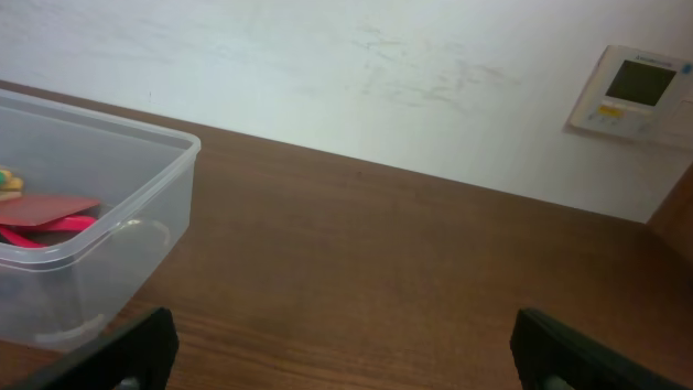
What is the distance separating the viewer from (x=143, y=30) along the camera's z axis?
1.807ft

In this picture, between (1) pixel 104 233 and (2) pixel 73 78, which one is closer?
(1) pixel 104 233

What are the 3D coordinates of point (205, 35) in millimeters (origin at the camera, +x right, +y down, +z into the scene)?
(-220, -248, 551)

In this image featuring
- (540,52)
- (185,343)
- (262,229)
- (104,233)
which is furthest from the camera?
(540,52)

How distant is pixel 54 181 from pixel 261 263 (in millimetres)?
234

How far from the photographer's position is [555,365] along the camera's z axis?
0.078 metres

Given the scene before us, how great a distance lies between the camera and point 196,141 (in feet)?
1.073

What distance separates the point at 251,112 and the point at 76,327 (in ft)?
1.445

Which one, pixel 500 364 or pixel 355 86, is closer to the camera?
pixel 500 364

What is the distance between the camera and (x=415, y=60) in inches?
21.80

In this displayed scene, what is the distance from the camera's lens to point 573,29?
521 millimetres

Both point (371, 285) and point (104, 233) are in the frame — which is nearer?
point (104, 233)

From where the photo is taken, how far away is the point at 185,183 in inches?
12.69

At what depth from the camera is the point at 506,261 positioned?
17.80 inches

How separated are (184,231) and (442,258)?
0.291m

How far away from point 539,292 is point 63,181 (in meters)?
0.532

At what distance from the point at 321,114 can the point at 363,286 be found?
1.113 feet

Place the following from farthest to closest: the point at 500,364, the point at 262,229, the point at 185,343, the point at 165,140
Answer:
the point at 262,229
the point at 165,140
the point at 500,364
the point at 185,343

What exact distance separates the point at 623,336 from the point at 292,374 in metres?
0.352

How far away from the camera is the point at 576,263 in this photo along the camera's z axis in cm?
48.6

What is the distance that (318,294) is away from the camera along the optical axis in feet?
1.099

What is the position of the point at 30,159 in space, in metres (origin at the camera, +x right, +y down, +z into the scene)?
(-0.320, -0.036, 0.354)

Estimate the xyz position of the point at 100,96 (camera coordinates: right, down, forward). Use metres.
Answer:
(-0.423, -0.170, 0.603)
